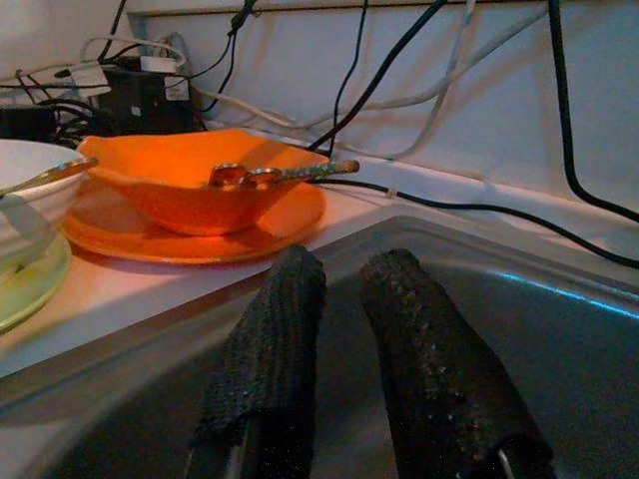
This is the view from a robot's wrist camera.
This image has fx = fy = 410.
distance from camera to the spot at pixel x=328, y=40?
456 millimeters.
I'm trying to figure out if the spot at pixel x=412, y=122 or the spot at pixel x=111, y=410 is closer to the camera. Which?
The spot at pixel x=111, y=410.
Find the depth of the spot at pixel x=346, y=259.
311 millimeters.
As seen in the photo, which lies farther from the camera: the spot at pixel x=226, y=221 or the spot at pixel x=324, y=15?
The spot at pixel x=324, y=15.
